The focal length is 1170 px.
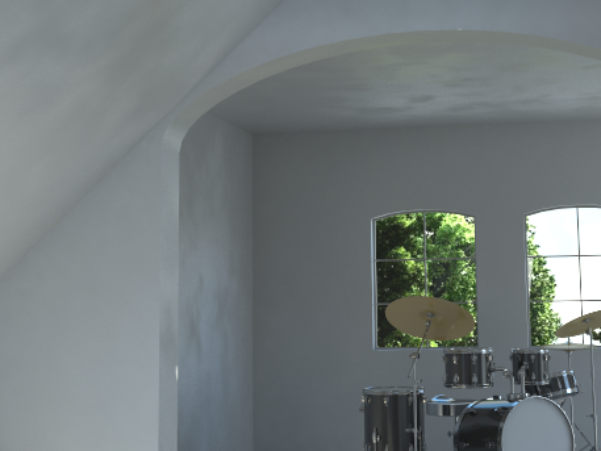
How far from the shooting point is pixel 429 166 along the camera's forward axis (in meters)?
10.6

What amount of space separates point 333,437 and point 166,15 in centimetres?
650

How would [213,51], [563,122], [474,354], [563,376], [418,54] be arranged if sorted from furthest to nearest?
[563,122], [563,376], [474,354], [418,54], [213,51]

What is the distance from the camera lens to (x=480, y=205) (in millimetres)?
10475

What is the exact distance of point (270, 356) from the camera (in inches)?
427

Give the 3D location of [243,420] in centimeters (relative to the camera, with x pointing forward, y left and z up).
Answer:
(1057, 49, -172)

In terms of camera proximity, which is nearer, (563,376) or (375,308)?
(563,376)

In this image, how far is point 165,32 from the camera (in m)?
4.98

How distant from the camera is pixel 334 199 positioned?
10798mm

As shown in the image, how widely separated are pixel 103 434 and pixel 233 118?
4800mm

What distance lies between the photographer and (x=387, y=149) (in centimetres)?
1071

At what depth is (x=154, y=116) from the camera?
5.63 meters

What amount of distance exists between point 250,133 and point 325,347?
6.90 feet

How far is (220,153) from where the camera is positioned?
395 inches

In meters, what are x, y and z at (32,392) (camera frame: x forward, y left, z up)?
(5.80, 1.29, -0.80)

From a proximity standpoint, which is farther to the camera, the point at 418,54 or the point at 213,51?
the point at 418,54

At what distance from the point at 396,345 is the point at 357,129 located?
200cm

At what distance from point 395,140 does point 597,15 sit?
546 centimetres

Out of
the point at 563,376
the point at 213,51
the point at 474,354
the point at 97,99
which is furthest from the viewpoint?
the point at 563,376

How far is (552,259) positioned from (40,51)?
272 inches

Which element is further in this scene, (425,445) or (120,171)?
(425,445)

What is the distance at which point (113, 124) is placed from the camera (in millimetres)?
5362

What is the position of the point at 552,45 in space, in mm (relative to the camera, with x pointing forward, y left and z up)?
(5460, -1203, 856)
